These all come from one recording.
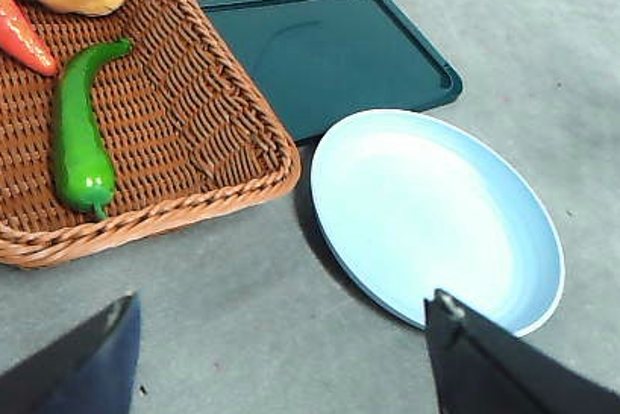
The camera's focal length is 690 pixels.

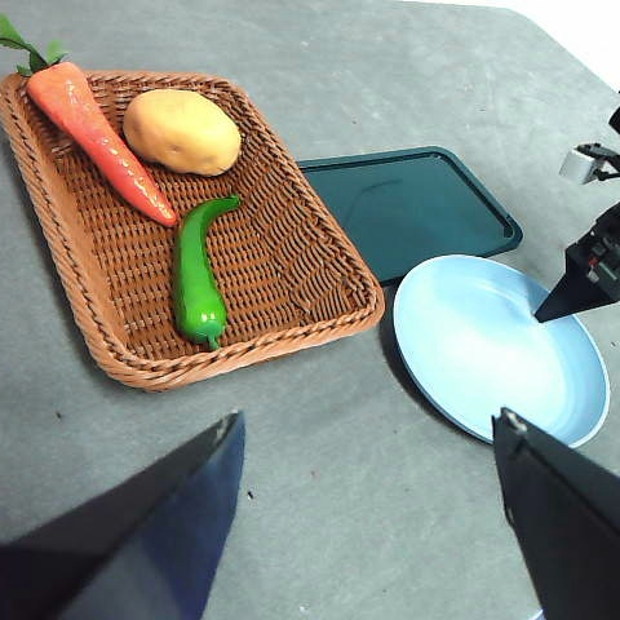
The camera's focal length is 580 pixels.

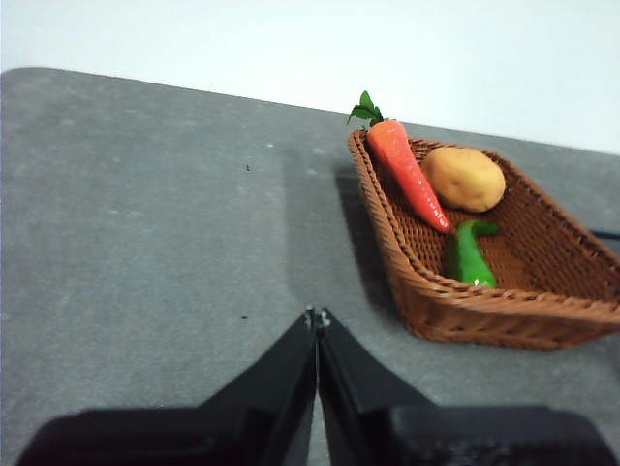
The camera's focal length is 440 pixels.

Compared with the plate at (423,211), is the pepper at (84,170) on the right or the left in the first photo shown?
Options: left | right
left
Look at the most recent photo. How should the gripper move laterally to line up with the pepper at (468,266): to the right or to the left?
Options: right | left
right
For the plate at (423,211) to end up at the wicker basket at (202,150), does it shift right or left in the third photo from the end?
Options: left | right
left
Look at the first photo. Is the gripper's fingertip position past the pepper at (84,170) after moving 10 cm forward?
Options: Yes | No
No
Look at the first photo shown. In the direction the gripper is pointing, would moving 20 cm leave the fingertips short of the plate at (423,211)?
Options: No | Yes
Yes
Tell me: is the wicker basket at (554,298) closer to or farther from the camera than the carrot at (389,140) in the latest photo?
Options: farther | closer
closer
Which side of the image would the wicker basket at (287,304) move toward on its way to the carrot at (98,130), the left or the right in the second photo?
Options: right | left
left
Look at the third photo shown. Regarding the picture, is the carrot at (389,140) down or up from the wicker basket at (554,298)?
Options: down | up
up
